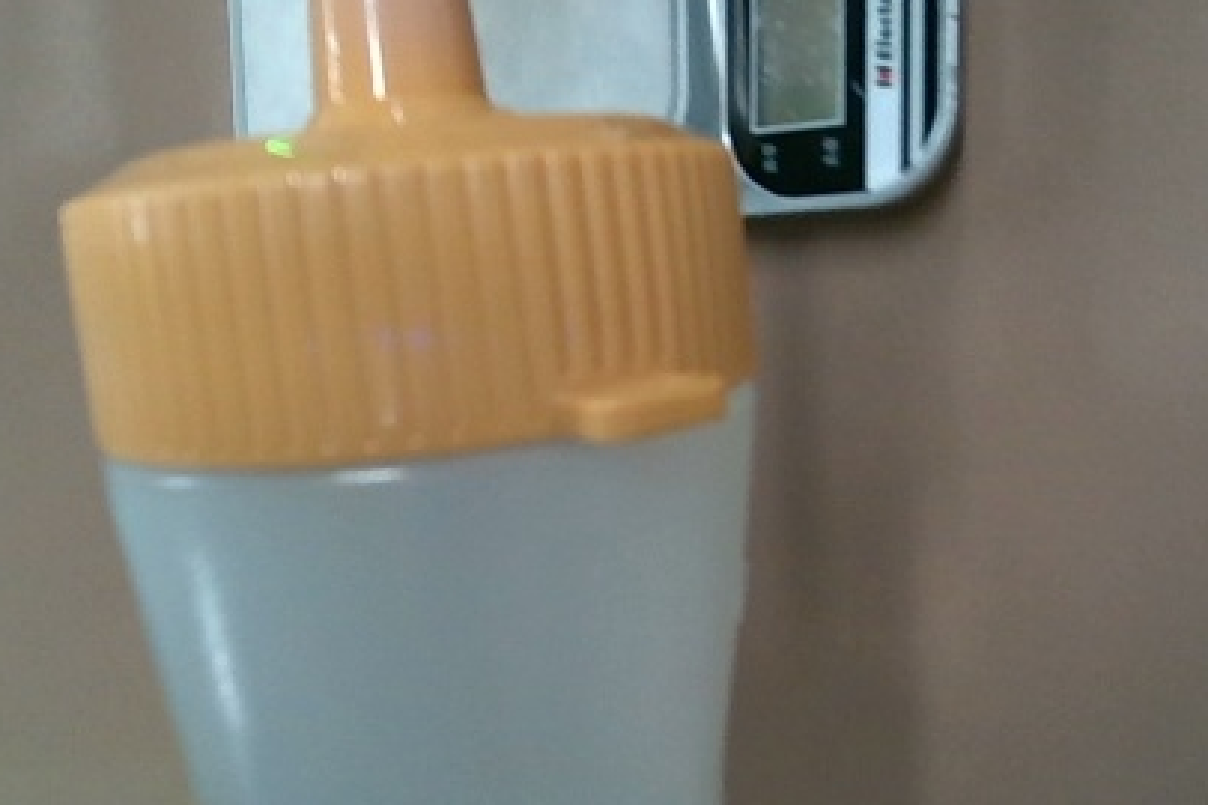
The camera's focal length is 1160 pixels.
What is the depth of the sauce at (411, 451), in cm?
8.3
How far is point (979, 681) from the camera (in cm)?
26.0
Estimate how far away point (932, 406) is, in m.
0.260
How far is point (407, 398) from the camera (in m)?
0.074
